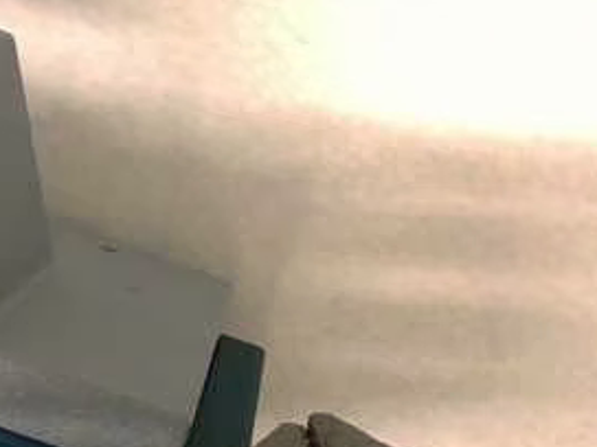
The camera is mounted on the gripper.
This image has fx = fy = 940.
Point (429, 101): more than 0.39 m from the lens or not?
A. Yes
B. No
B. No

